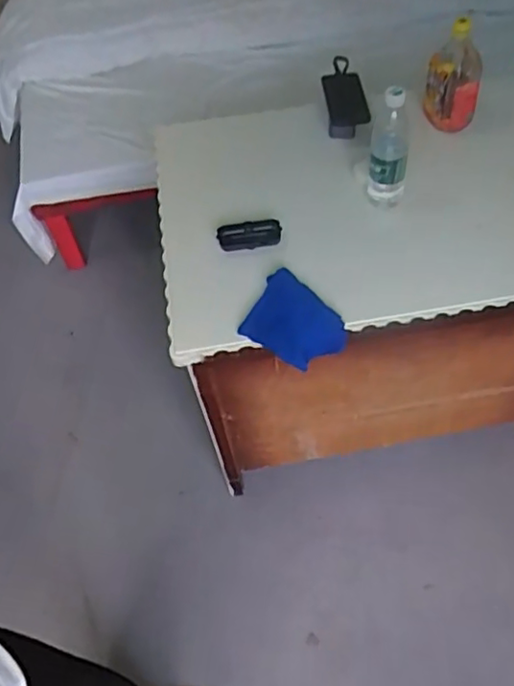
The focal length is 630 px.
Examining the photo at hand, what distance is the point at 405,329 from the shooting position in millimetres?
994

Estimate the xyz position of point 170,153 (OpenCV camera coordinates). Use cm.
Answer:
(-17.5, -38.4, 126.7)

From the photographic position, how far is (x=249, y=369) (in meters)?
1.044

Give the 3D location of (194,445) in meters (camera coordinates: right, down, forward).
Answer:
(-0.147, 0.241, 1.502)

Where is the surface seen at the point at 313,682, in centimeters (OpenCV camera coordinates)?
(11.5, 68.9, 128.9)

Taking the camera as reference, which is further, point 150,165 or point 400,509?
point 150,165

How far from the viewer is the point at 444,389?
3.978 ft

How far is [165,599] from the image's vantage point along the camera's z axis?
1429mm

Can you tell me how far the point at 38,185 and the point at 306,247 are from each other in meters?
0.824

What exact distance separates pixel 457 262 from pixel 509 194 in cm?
15.6

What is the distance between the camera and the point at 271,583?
1379 mm

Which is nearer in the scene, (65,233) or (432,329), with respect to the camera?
(432,329)

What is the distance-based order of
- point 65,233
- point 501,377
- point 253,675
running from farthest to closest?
point 65,233 > point 253,675 > point 501,377

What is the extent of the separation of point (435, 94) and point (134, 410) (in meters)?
0.999

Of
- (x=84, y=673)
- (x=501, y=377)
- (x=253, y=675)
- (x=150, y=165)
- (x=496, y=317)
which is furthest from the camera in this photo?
(x=150, y=165)

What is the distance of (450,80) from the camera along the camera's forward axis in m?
1.112

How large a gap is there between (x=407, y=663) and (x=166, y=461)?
2.231 feet

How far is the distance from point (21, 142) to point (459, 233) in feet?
4.249

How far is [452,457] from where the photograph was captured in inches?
55.58

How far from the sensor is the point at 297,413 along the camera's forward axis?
1216 mm

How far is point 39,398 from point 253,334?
2.979 feet

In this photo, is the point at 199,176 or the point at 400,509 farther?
the point at 400,509

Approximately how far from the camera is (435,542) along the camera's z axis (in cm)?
132.5
